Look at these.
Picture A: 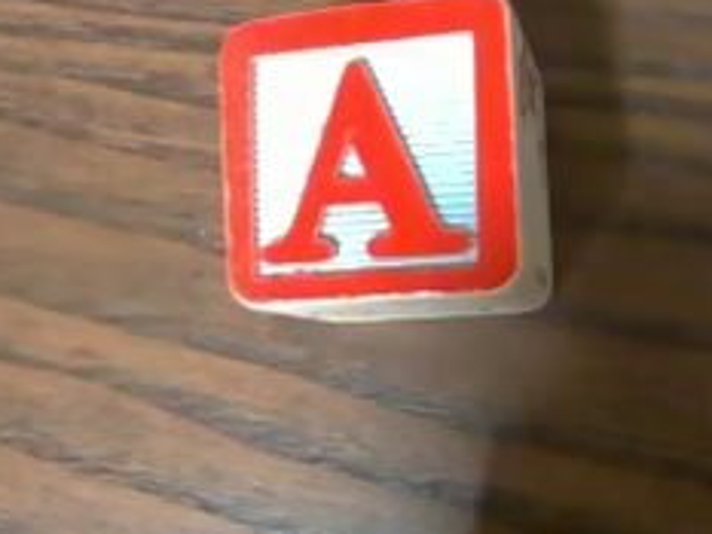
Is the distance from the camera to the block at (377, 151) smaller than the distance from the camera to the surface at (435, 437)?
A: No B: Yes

B: Yes

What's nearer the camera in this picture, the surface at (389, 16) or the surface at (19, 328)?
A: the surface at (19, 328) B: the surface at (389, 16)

B: the surface at (389, 16)

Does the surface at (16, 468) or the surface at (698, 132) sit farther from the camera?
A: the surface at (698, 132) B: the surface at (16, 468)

B: the surface at (16, 468)

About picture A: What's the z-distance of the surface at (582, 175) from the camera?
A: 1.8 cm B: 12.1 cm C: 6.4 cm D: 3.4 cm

B: 12.1 cm

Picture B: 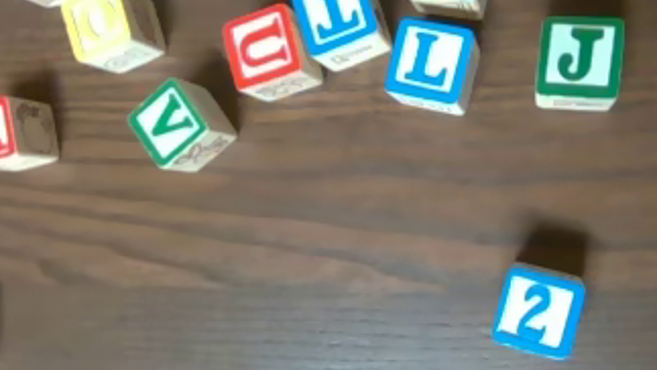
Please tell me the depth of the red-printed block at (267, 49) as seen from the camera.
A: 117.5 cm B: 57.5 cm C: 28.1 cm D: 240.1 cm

C: 28.1 cm

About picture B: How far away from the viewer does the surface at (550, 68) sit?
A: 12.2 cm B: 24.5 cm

B: 24.5 cm

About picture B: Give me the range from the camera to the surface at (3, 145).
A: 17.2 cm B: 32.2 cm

B: 32.2 cm

